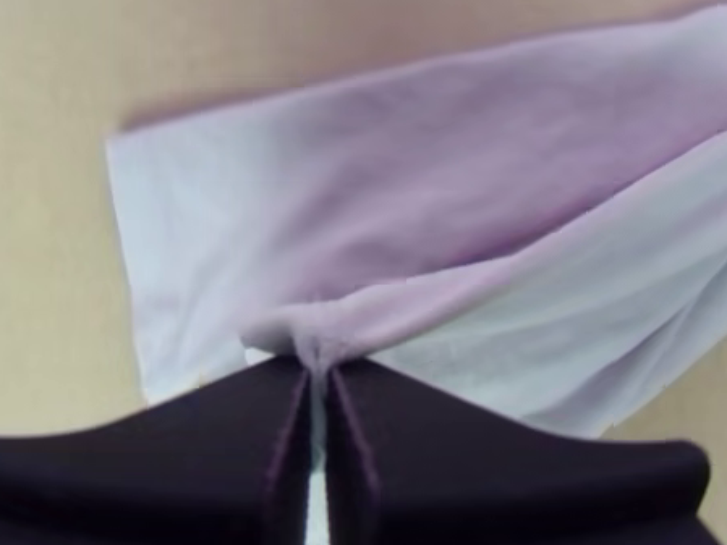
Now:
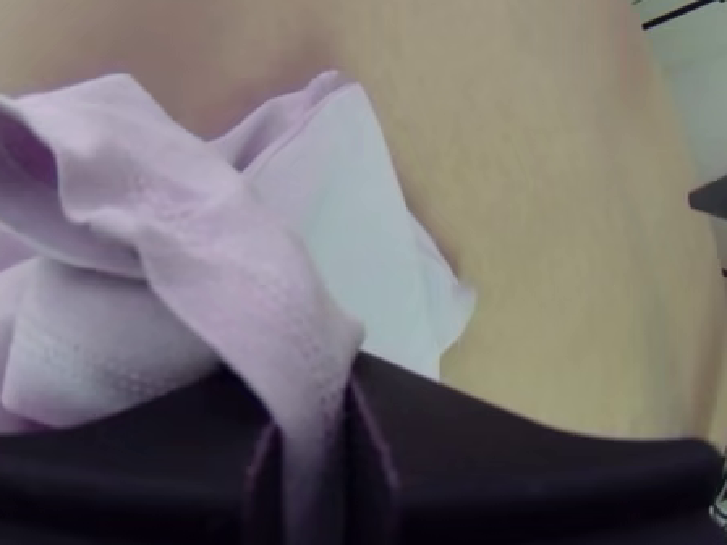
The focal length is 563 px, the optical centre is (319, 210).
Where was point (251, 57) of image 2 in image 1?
out of view
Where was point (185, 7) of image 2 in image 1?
out of view
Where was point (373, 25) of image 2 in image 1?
out of view
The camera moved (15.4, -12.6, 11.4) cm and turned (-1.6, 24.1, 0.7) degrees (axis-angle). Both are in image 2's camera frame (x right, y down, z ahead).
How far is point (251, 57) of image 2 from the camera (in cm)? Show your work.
Match in image 1: out of view, so can't triangulate
Depth by eye: about 28.5 cm
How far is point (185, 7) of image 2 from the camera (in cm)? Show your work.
Match in image 1: out of view, so can't triangulate
Depth by eye: about 27.0 cm
